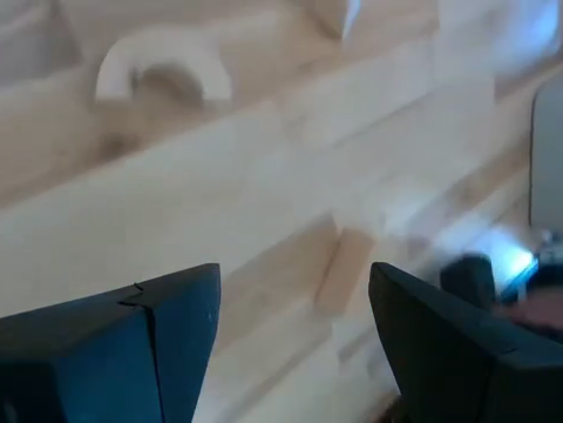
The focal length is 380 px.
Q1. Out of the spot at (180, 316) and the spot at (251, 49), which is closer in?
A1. Closer: the spot at (180, 316)

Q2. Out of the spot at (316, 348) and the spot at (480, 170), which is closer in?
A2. Closer: the spot at (316, 348)

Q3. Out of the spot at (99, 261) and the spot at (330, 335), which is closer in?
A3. Closer: the spot at (99, 261)

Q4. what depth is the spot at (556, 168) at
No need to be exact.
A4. Close to 43 cm.

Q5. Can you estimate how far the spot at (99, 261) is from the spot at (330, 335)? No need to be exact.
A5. 19 cm or so.

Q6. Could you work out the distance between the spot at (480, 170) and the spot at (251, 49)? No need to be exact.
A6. The distance is about 28 cm.

